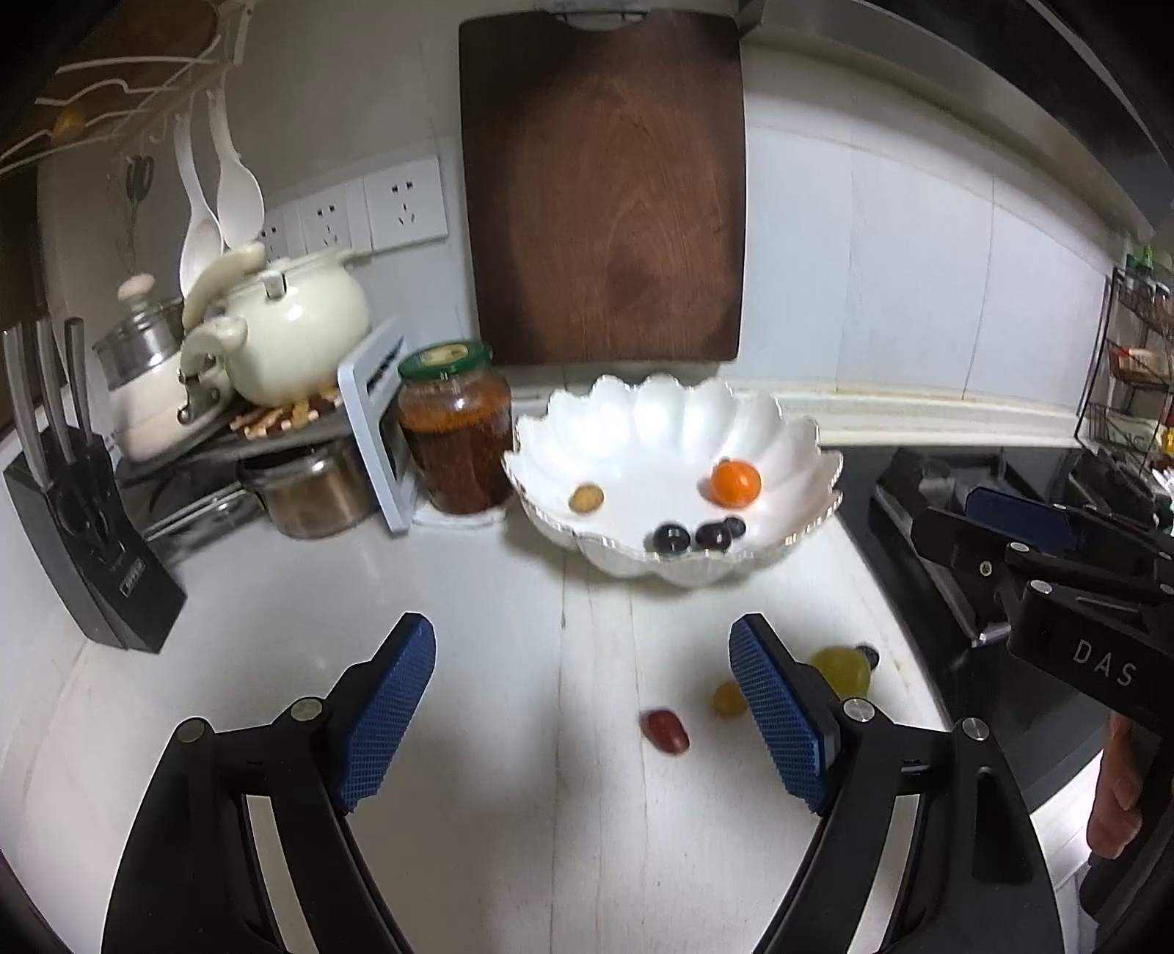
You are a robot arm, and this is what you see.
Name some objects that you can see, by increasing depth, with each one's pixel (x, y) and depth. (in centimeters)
green fruit: [847, 670], 21.2 cm
small yellow fruit: [728, 701], 23.6 cm
cream enamel pot: [281, 331], 29.6 cm
dark blueberry: [716, 536], 33.4 cm
dark blueberry: [669, 539], 33.5 cm
wooden cutting board: [604, 171], 33.5 cm
glass jar: [454, 409], 34.7 cm
orange cherry tomato: [734, 483], 37.1 cm
small yellow fruit: [587, 498], 38.3 cm
white scalloped bowl: [595, 475], 43.4 cm

